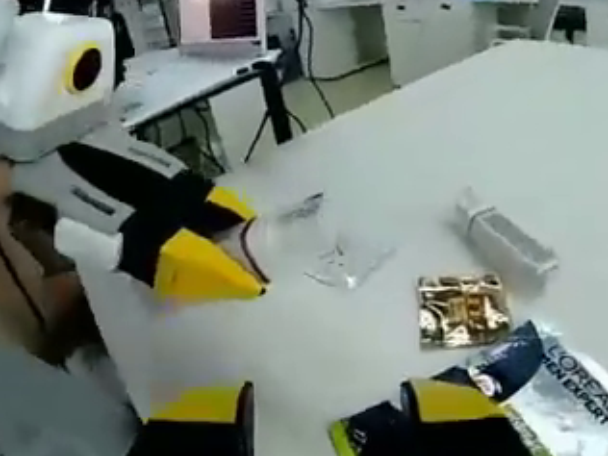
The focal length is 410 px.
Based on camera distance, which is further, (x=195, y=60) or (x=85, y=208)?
(x=195, y=60)

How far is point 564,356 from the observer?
0.660 ft

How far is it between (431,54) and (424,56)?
0.236 ft

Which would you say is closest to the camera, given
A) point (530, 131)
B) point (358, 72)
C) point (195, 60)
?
point (530, 131)

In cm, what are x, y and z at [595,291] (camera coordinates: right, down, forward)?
(20.7, 4.9, 23.4)

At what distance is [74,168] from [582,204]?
0.400 metres

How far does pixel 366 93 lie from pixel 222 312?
2990 mm

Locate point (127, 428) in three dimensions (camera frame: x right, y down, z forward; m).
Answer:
(-0.122, 0.138, 0.236)

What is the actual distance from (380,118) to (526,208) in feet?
1.046

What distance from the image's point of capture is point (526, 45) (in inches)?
34.28

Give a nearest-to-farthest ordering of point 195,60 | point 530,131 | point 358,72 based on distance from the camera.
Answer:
point 530,131 → point 195,60 → point 358,72

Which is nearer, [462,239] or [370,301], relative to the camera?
[370,301]

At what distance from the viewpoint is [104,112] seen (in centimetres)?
20.7

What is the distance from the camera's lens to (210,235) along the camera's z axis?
0.215 meters

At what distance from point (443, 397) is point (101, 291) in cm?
38.3

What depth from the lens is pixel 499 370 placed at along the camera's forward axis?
21.0 cm

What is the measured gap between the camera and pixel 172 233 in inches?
6.88

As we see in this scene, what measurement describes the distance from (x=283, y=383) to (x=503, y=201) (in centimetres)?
25.9

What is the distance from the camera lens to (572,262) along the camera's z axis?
0.263 meters

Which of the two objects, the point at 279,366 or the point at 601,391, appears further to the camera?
the point at 279,366

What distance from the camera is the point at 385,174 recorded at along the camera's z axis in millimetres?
448

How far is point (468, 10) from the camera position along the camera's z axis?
2138 millimetres

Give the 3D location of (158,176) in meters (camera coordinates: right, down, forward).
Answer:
(-0.079, -0.027, 0.210)
